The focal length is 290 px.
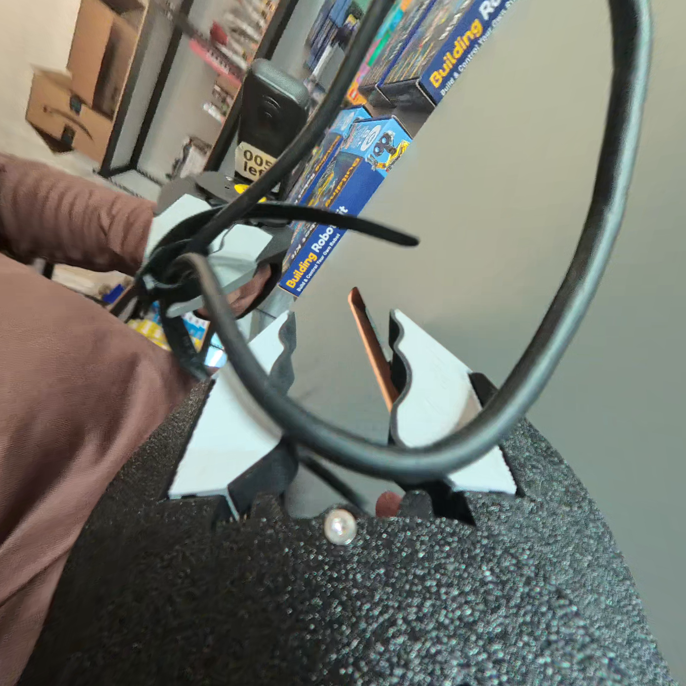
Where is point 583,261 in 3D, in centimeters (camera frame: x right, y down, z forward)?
(5.5, -1.9, 6.6)

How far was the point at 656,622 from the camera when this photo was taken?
0.307ft

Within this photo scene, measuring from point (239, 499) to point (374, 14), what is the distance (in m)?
0.142

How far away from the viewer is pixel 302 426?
2.51 inches

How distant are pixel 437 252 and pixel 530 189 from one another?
7.9cm

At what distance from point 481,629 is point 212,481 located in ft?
0.177

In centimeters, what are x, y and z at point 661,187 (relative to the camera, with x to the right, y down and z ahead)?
(15.9, -7.8, 14.4)

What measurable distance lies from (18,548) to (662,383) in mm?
351

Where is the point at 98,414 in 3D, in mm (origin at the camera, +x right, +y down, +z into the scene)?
(-198, 58, 233)

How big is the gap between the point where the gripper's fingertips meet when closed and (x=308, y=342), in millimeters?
260

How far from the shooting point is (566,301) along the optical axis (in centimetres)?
6.5

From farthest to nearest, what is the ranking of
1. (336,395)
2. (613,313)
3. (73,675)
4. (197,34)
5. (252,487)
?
(197,34) → (336,395) → (613,313) → (252,487) → (73,675)

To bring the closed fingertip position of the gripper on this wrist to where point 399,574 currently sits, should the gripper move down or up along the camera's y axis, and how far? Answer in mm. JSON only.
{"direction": "down", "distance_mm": 51}

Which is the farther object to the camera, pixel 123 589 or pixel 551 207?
pixel 551 207

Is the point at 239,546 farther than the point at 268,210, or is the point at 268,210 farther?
the point at 268,210

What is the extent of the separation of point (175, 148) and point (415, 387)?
3.539m

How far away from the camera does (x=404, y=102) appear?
1.692 ft

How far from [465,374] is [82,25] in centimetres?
339.2

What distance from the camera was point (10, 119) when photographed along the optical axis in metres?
2.380

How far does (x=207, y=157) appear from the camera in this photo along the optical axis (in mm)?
2388

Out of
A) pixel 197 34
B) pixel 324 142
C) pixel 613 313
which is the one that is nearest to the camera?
pixel 613 313

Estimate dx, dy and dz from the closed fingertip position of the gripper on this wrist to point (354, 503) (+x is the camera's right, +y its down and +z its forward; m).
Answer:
(0.009, 0.135, 0.064)

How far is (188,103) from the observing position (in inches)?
99.20

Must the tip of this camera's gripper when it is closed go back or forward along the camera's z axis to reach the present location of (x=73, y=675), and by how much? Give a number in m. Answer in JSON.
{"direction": "back", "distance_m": 0.116}

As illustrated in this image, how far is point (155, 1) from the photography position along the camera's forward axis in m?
1.778

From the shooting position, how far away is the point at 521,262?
190 millimetres

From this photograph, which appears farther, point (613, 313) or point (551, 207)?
point (551, 207)
